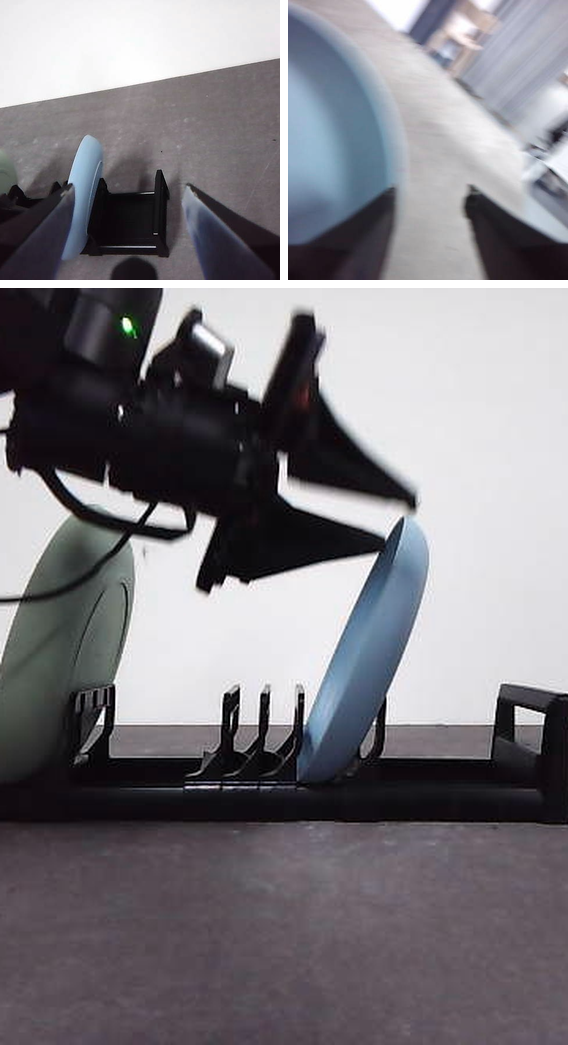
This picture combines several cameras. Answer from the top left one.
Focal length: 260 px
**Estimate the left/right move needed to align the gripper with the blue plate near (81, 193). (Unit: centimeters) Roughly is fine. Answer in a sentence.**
For the fingers to line up with the blue plate near (81, 193), the hand should shift 6 centimeters left.

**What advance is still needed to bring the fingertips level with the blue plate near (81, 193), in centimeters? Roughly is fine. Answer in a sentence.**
Looking down the gripper's axis, the fingertips are behind the blue plate near (81, 193) by 18 centimeters.

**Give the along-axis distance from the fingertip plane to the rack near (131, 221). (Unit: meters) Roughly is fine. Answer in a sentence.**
In the pointing direction, the distance still to close between the jaws and the rack near (131, 221) is 0.28 meters.

